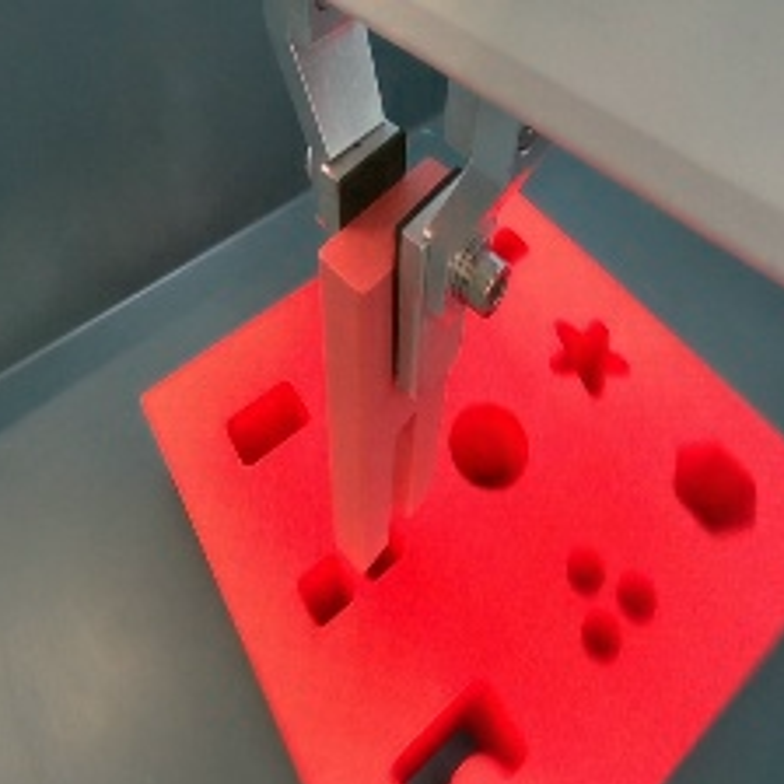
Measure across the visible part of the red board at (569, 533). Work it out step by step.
Physical size: about 23.3 cm
Opposite edges: (257, 667), (782, 443)
Apparent size = sqrt((782 - 257)^2 + (667 - 443)^2) = 571 px
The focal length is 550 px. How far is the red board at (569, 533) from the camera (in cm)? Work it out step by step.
Distance = focal length * physical size / apparent size = 550 * 23.3 / 571 = 22.4 cm
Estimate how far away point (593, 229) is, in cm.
37.8
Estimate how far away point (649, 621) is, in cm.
20.5
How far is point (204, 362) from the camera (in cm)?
27.0
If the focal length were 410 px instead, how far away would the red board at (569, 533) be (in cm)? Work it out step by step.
Distance = focal length * physical size / apparent size = 410 * 23.3 / 571 = 16.7 cm
